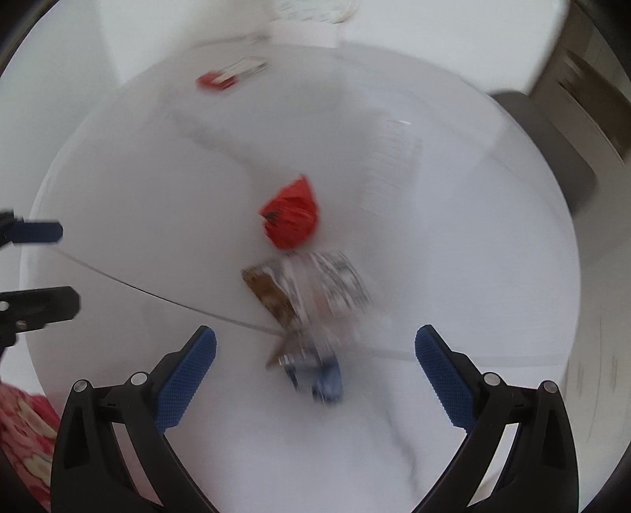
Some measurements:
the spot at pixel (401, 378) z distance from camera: 188 mm.
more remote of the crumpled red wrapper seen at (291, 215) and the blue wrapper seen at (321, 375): The crumpled red wrapper.
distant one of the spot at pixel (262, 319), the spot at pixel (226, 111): The spot at pixel (226, 111).
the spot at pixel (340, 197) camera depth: 261 mm.
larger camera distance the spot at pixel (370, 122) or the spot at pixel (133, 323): The spot at pixel (370, 122).
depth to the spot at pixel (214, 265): 220 mm.
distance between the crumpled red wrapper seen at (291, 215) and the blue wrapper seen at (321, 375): 133 mm.
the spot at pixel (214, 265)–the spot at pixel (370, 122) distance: 304 mm.
